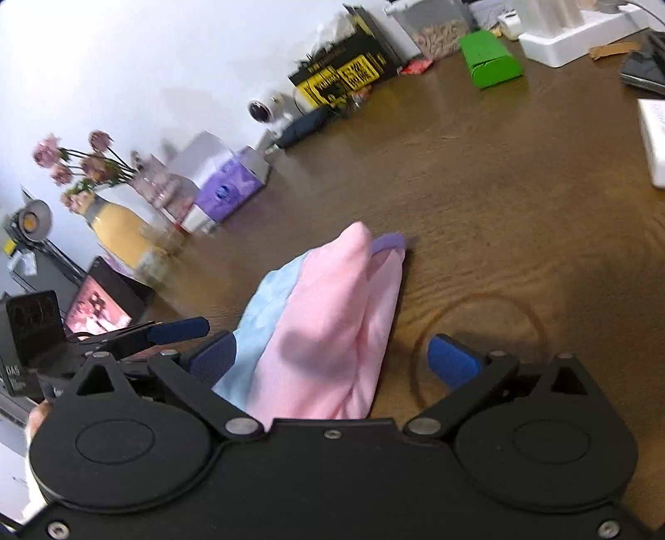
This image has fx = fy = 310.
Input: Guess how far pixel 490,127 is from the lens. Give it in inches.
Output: approx. 9.4 in
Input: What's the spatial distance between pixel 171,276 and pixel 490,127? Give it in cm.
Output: approx. 66.3 cm
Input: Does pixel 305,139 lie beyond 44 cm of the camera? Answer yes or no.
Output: yes
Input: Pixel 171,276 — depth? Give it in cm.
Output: approx. 63.5 cm
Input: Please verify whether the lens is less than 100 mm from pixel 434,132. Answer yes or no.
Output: no
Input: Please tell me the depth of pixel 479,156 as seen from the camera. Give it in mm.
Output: approx. 226 mm
